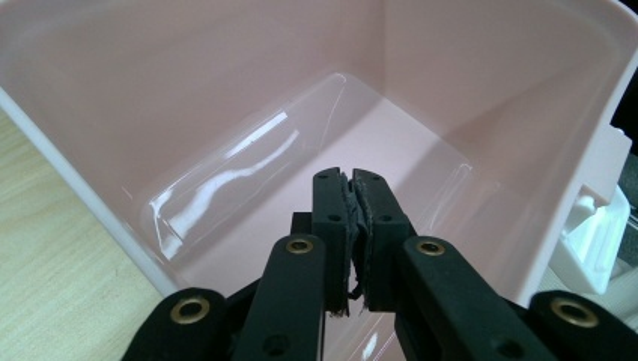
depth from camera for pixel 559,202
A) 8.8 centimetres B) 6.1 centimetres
A) 8.8 centimetres
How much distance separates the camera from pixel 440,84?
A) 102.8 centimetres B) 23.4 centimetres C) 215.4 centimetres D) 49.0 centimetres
B) 23.4 centimetres
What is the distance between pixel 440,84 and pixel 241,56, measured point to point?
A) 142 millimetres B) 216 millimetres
A) 142 millimetres
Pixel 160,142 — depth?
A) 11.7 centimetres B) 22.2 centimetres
B) 22.2 centimetres
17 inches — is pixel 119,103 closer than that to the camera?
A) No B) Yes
B) Yes
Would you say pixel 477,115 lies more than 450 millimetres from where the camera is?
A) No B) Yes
A) No
